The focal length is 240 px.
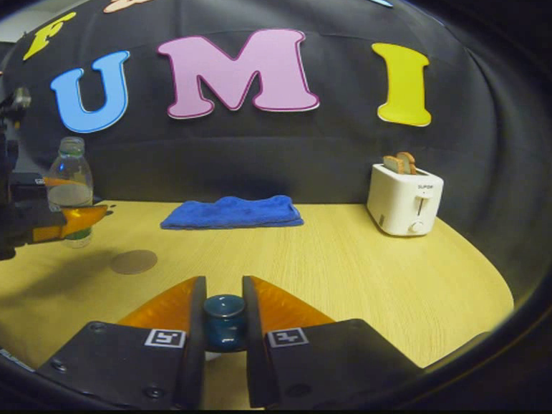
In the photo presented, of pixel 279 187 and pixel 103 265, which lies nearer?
pixel 103 265

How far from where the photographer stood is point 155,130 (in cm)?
53.0

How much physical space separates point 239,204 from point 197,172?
0.155 m

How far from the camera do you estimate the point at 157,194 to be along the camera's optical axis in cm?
64.5

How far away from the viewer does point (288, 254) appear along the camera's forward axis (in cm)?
43.1

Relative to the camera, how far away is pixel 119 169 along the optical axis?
59.0 cm

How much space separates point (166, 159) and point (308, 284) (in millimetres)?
520

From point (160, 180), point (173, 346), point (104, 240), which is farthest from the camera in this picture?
point (160, 180)

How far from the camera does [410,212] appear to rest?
429 mm

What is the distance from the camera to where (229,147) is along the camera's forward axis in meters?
0.565

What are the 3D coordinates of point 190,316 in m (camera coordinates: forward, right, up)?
(0.087, -0.035, -0.057)

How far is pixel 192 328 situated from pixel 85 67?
2.698ft

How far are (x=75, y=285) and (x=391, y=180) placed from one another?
685 millimetres

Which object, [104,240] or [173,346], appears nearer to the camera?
[173,346]

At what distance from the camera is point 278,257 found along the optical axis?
1.385 feet

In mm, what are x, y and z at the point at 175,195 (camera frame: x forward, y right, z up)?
(647, -303, 37)

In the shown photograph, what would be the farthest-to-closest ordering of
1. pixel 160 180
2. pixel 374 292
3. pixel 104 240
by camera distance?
pixel 160 180
pixel 104 240
pixel 374 292

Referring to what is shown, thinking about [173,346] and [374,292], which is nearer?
[173,346]

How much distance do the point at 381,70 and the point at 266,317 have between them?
24.94 inches

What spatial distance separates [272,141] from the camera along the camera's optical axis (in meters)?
0.558

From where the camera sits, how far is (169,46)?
411mm

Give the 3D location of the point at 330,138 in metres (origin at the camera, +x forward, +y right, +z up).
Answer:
(0.551, 0.145, 0.192)
